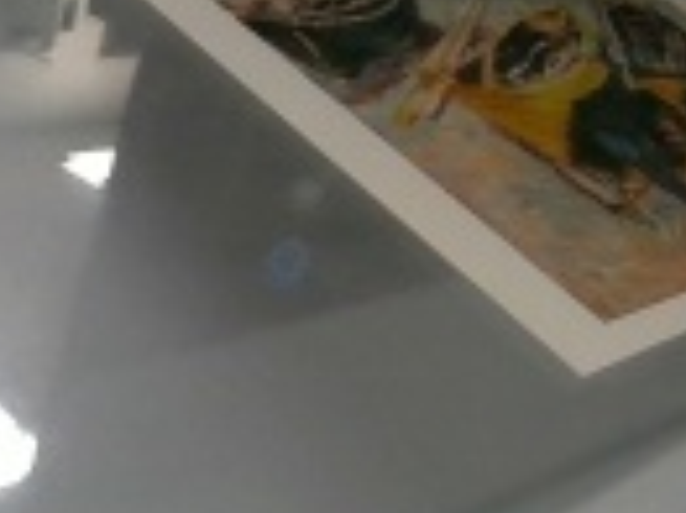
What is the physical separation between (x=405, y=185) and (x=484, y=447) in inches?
2.94

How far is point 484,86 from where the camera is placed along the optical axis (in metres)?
0.18

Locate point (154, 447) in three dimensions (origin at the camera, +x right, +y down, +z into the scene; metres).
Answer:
(-0.026, 0.026, 0.151)

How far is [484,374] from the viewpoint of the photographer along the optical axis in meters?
0.21

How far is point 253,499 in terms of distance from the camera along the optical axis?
158 millimetres

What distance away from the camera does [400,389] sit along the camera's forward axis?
0.19 metres

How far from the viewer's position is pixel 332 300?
7.62 inches

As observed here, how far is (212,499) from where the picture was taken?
0.15 metres

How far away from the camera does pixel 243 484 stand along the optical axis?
15.9cm

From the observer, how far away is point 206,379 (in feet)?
0.54

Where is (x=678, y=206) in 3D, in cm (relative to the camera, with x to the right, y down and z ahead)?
(4.7, -0.7, 17.7)

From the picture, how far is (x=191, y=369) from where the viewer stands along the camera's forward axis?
0.16 meters

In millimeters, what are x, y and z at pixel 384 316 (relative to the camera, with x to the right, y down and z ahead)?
(6, 10, 201)

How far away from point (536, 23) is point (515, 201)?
8.6 cm

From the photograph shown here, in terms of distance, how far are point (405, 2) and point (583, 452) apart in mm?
85
